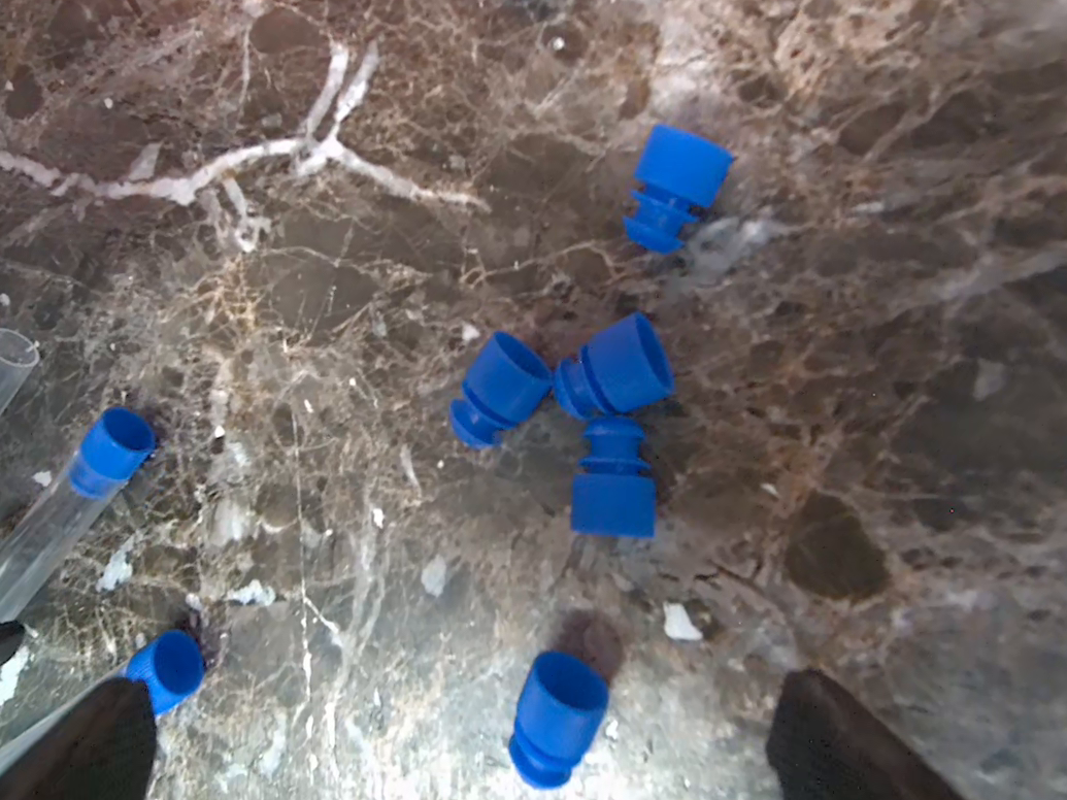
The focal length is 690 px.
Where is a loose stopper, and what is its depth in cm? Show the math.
Position in the image: (559, 720)
Edges: (516, 706), (594, 739)
Span in the image = √((594 − 516)² + (739 − 706)²) = 85 px
Actual span ≈ 1.5 cm
Distance from the camera = focal length × actual span / span in the image = 690 × 1.5 / 85 = 12.2 cm
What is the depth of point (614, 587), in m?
0.137
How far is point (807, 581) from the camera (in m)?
0.125
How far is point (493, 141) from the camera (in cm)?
15.5
